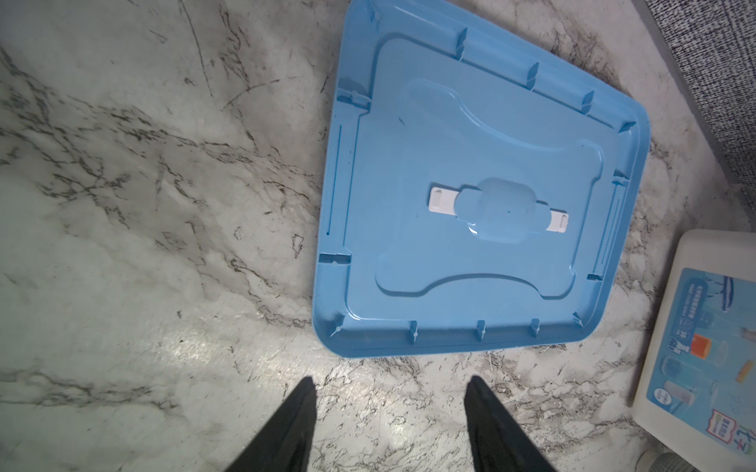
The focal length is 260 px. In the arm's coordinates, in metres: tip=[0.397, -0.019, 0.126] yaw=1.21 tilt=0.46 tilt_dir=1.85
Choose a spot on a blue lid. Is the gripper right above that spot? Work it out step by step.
Blue lid: at (486, 159)
Where the gripper would land: (329, 284)
Gap right in the image ≈ 0.139 m
Gap up in the image ≈ 0.088 m
Image right, in the arm's axes = (cos(yaw), sin(yaw)) = (cos(1.21), sin(1.21)) = (0.353, 0.936)
Image up, in the arm's axes = (-sin(yaw), cos(yaw)) = (-0.936, 0.353)
Move = gap right · image right + gap up · image up = 0.139 · (0.353, 0.936) + 0.088 · (-0.936, 0.353) = (-0.033, 0.161) m
Goal = tip + move = (0.397, -0.019) + (-0.033, 0.161) = (0.364, 0.142) m
Distance to move = √((-0.033)² + 0.161²) = 0.164 m
Lined up (within 0.02 m)? 0.164 ≥ 0.02, so no
